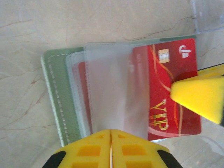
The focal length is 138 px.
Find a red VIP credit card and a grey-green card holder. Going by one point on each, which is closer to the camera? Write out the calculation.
Red VIP credit card: pixel (168, 84), depth ≈ 11.8 cm
Grey-green card holder: pixel (52, 91), depth ≈ 8.6 cm
Depths: 8.6 < 11.8
Answer: grey-green card holder
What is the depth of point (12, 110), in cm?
7.6
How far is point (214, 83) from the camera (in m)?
0.094
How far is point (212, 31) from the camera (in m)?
0.183
